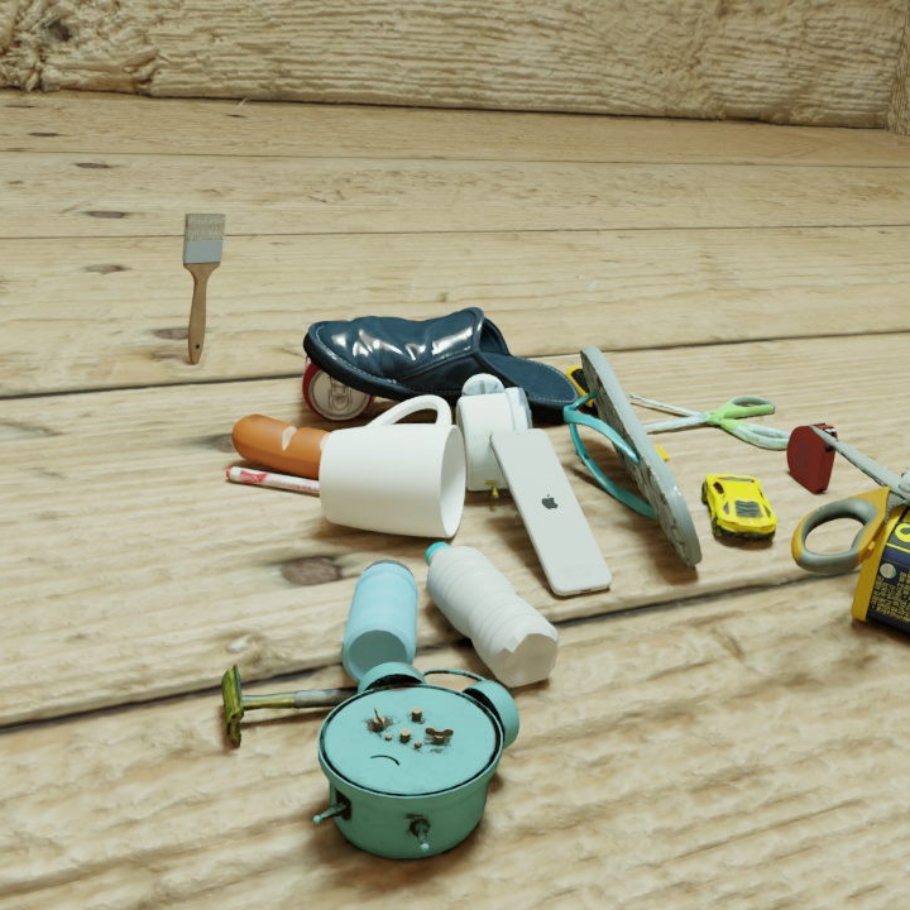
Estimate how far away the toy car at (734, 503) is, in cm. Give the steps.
Edges: (703, 503), (769, 503)
Real size parallel to the image plane ≈ 5.2 cm
Apparent size = 769 − 703 = 66 px
Focal length ≈ 1160 px
Depth = focal length × real size / apparent size = 1160 × 5.2 / 66 = 91.4 cm
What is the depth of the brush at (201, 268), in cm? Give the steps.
Edges: (205, 213), (197, 363)
Real size parallel to the image plane ≈ 14.0 cm
Apparent size = √((205 − 197)² + (363 − 213)²) = 150 px
Depth = focal length × real size / apparent size = 1160 × 14.0 / 150 = 108.3 cm
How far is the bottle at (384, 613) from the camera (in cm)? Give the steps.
Edges: (366, 567), (359, 681)
Real size parallel to the image plane ≈ 6.8 cm
Apparent size = √((366 − 359)² + (681 − 567)²) = 114 px
Depth = focal length × real size / apparent size = 1160 × 6.8 / 114 = 69.2 cm
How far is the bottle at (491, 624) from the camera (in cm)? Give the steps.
Edges: (426, 550), (548, 677)
Real size parallel to the image plane ≈ 11.0 cm
Apparent size = √((548 − 426)² + (677 − 550)²) = 176 px
Depth = focal length × real size / apparent size = 1160 × 11.0 / 176 = 72.5 cm
